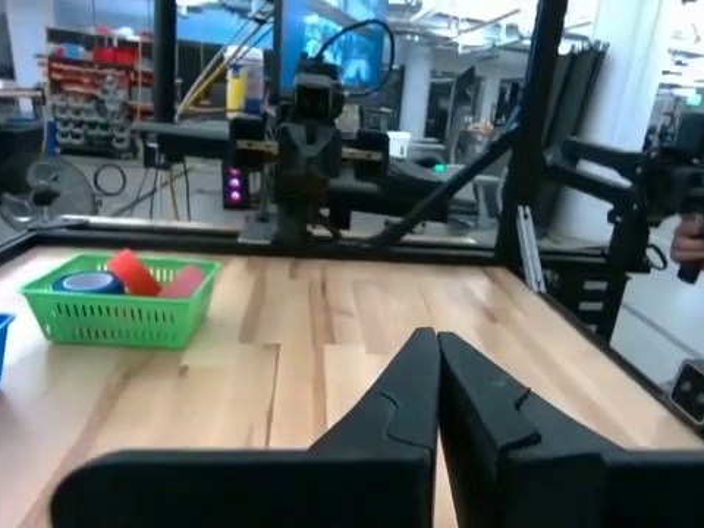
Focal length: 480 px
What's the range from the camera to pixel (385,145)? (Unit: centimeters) 56.5 centimeters.
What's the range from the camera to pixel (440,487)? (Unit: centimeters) 28.6 centimeters.
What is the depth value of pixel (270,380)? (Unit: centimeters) 37.5 centimeters.
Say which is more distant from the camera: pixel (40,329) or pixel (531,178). Pixel (531,178).
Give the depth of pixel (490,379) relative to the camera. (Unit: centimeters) 7.7 centimeters.
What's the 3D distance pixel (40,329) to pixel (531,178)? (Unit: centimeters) 63.8 centimeters.
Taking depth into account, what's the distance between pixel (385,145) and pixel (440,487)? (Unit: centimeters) 39.4 centimeters.
